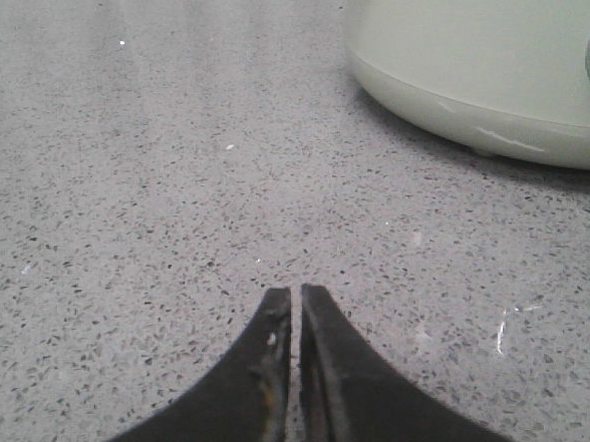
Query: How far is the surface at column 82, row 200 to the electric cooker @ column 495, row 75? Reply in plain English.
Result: The surface at column 82, row 200 and the electric cooker @ column 495, row 75 are 19.5 cm apart.
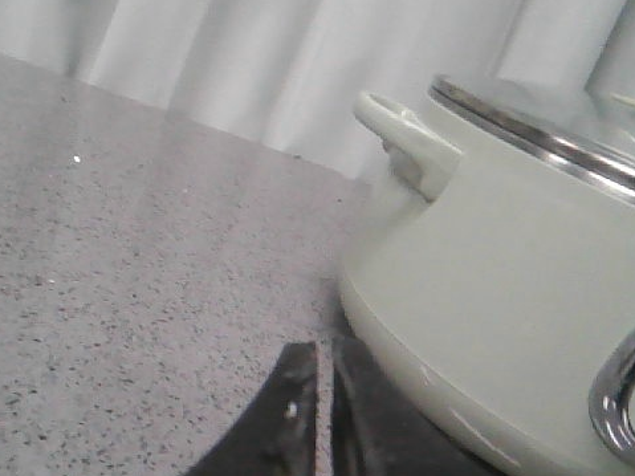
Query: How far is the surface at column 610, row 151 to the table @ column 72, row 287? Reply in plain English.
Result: The surface at column 610, row 151 and the table @ column 72, row 287 are 24.0 cm apart.
